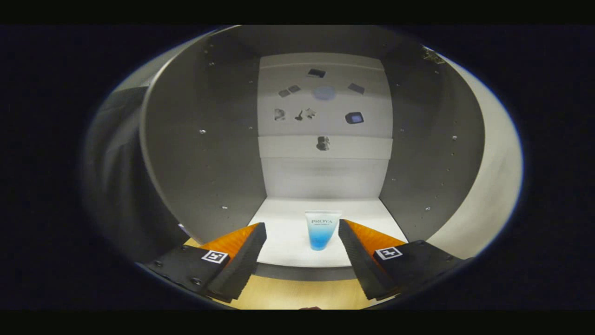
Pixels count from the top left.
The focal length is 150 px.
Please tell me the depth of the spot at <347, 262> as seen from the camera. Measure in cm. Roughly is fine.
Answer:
24 centimeters
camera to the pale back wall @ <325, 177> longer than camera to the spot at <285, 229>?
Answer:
yes
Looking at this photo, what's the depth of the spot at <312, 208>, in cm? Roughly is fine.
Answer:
44 centimeters
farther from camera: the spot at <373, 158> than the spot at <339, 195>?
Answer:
no
